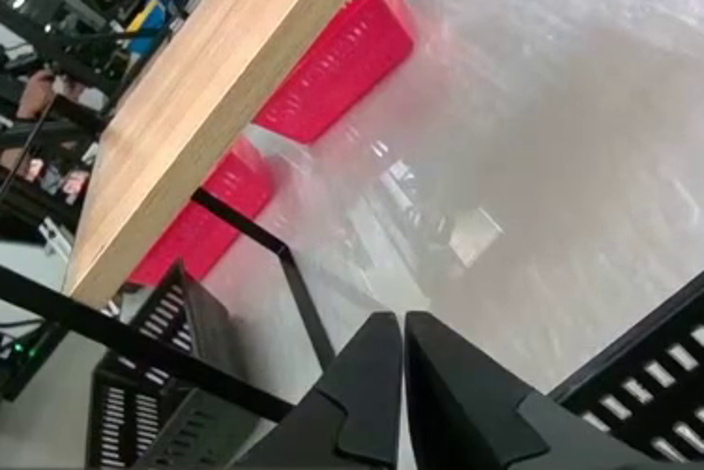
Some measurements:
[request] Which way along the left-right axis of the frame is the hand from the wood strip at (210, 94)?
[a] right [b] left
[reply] a
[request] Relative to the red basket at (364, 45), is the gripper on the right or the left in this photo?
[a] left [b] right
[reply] b
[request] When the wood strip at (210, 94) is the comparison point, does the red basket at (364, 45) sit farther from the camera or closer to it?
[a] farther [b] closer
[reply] a
